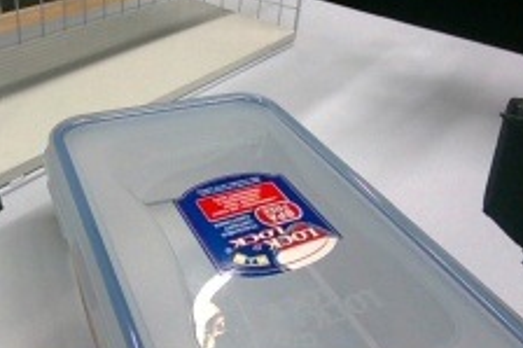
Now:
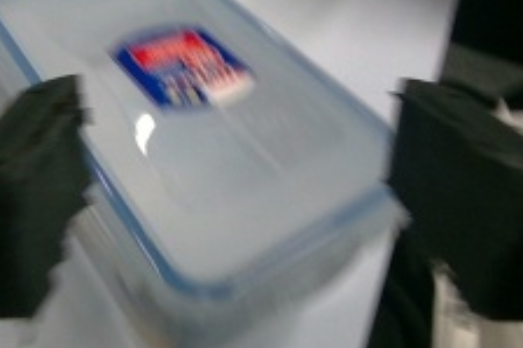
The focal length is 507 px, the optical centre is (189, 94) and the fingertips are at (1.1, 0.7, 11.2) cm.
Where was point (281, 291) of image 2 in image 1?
out of view
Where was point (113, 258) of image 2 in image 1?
out of view
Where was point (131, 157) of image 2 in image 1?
[181, 340]
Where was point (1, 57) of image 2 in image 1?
[64, 198]
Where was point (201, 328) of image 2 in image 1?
out of view
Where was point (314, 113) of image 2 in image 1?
[416, 296]
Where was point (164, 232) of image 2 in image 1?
out of view
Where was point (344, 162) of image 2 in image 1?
out of view
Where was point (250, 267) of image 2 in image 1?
out of view
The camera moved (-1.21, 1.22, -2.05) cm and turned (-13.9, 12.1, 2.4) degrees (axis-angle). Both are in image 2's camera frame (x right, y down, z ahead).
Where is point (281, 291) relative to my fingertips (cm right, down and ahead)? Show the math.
Same point in image 1: out of view, so can't triangulate
Depth ≈ 15.6 cm
Right of the camera = (x − centre x) × depth / focal length = (281 − 189) × 15.6 / 507 = 2.8 cm
Down from the camera = (y − centre y) × depth / focal length = (291 − 94) × 15.6 / 507 = 6.1 cm
Offset = (right, down, depth) − fingertips = (2.8, 6.1, 15.6) − (1.1, 0.7, 11.2) = (1.7, 5.4, 4.4) cm
Between the fingers? no
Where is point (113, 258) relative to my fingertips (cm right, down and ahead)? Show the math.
Same point in image 1: out of view, so can't triangulate
Depth ≈ 15.6 cm
Right of the camera = (x − centre x) × depth / focal length = (113 − 189) × 15.6 / 507 = -2.3 cm
Down from the camera = (y − centre y) × depth / focal length = (258 − 94) × 15.6 / 507 = 5.0 cm
Offset = (right, down, depth) − fingertips = (-2.3, 5.0, 15.6) − (1.1, 0.7, 11.2) = (-3.4, 4.3, 4.4) cm
Between the fingers? no
